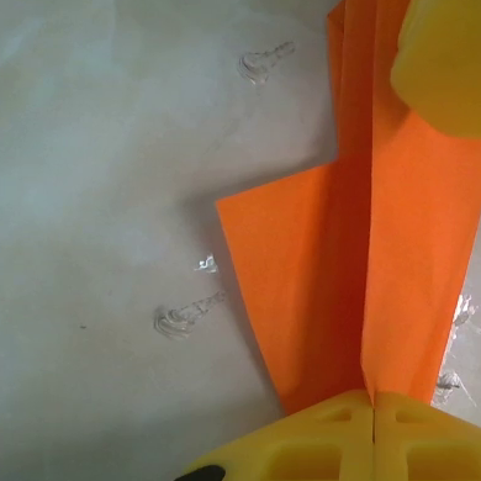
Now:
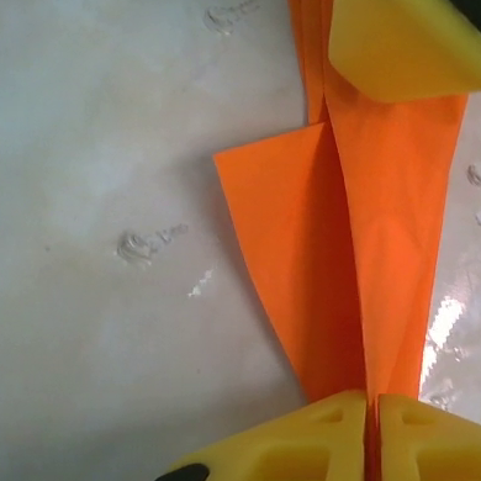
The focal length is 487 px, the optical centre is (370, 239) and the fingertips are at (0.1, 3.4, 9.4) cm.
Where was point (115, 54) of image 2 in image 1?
[143, 111]
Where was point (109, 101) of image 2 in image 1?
[133, 162]
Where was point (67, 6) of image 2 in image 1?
[95, 61]
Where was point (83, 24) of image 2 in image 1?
[110, 79]
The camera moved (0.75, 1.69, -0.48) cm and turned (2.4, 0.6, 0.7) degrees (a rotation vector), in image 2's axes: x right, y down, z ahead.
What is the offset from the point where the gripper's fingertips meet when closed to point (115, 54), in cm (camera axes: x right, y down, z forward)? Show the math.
Match in image 1: (143, 111)
Lens distortion: small
Without the rotation = (143, 111) rotated by (-2.4, -0.6, -0.7) degrees = (138, 135)
Shift in y = 135 - 54 = 81 px
Pixels from centre = 135 - 239 = -104 px
Depth = (focal length * move down - pixels from centre * move ahead) / shift = (487 * 1.69 - (-104) * (-0.48)) / 81 = (823.03 - 49.92) / 81 = 773.11 / 81 = 9.5 cm
Right of the camera = (x - centre x) * depth / focal length = (115 - 370) * 9.5 / 487 = -5.0 cm
Down from the camera = (y - centre y) * depth / focal length = (54 - 239) * 9.5 / 487 = -3.6 cm
From the fingertips = (right, down, depth) - fingertips = (-5.0, -3.6, 9.5) - (0.1, 3.4, 9.4) = (-5.1, -7.0, 0.1) cm
If I closed now, would that point be between the fingertips? no
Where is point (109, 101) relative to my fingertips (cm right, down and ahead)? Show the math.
Match in image 1: (133, 162)
Lens distortion: small
Without the rotation = (133, 162) rotated by (-2.4, -0.6, -0.7) degrees = (127, 185)
Shift in y = 185 - 101 = 84 px
Pixels from centre = 185 - 239 = -54 px
Depth = (focal length * move down - pixels from centre * move ahead) / shift = (487 * 1.69 - (-54) * (-0.48)) / 84 = (823.03 - 25.92) / 84 = 797.11 / 84 = 9.5 cm
Right of the camera = (x - centre x) * depth / focal length = (109 - 370) * 9.5 / 487 = -5.1 cm
Down from the camera = (y - centre y) * depth / focal length = (101 - 239) * 9.5 / 487 = -2.7 cm
From the fingertips = (right, down, depth) - fingertips = (-5.1, -2.7, 9.5) - (0.1, 3.4, 9.4) = (-5.2, -6.1, 0.1) cm
If I closed now, would that point be between the fingertips? no
